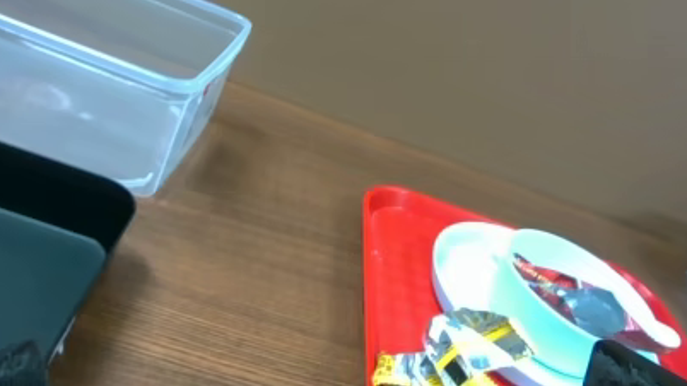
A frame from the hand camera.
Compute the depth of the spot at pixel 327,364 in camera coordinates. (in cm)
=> 32.9
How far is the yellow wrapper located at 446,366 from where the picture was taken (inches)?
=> 12.2
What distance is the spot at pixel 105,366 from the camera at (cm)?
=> 27.1
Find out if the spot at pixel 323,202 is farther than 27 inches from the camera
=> no
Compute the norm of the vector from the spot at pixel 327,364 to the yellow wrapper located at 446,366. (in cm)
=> 6.9
